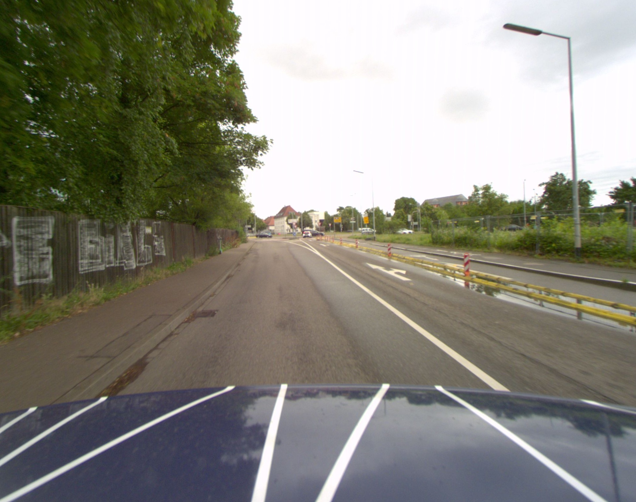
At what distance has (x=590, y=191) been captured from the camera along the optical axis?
5417 centimetres

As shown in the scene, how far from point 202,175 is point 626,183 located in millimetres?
92602

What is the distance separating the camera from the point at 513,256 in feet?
50.6

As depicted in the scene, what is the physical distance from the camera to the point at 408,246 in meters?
26.3

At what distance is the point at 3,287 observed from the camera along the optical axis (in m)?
4.46

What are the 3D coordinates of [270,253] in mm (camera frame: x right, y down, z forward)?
(-3971, 199, 23597)

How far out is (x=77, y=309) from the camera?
555 centimetres

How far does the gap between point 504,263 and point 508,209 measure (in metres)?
16.8

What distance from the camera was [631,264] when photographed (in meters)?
10.5

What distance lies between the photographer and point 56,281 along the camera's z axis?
5.57 meters

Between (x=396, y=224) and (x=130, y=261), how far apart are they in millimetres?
57400

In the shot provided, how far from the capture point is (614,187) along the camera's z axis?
72230 millimetres

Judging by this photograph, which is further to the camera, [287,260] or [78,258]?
[287,260]

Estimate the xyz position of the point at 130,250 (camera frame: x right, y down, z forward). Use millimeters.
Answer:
(-5580, 0, 8298)

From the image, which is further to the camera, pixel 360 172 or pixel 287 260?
pixel 360 172

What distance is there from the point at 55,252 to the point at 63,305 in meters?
1.22

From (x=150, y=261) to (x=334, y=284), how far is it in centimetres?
626

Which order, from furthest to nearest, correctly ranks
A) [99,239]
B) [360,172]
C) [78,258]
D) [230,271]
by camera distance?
[360,172], [230,271], [99,239], [78,258]

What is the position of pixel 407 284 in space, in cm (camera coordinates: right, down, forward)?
(257, 97, 939)

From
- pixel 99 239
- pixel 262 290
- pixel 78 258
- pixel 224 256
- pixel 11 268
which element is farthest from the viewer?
pixel 224 256

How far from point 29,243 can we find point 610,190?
96.6 m

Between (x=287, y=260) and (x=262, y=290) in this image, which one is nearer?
(x=262, y=290)

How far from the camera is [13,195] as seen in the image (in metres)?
4.67
